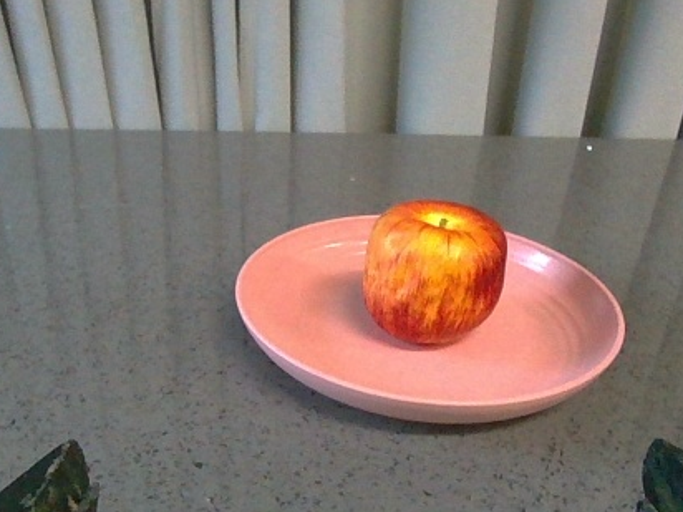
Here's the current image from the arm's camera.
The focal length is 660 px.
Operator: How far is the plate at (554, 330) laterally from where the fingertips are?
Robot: 12.7 cm right
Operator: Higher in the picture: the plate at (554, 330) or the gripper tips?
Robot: The plate at (554, 330)
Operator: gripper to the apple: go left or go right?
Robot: Right
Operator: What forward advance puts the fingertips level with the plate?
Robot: Around 21.5 cm
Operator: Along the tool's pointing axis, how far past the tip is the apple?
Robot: Around 19.3 cm
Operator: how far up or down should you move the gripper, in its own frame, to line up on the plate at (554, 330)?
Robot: 11.1 cm down
